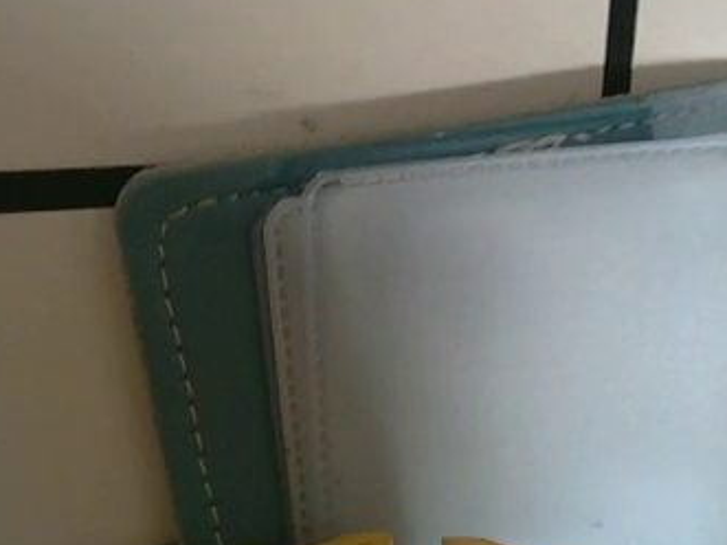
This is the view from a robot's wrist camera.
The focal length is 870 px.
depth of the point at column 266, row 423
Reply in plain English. In camera coordinates, the point at column 266, row 423 has a depth of 9.3 cm.
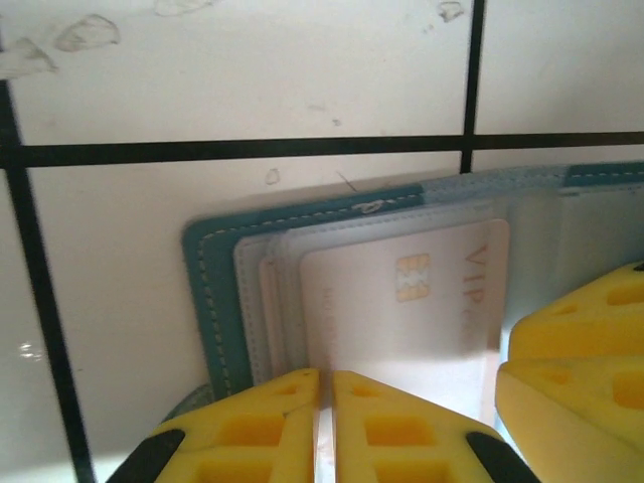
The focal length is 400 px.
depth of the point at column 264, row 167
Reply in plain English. In camera coordinates, the point at column 264, row 167 has a depth of 8.7 cm.
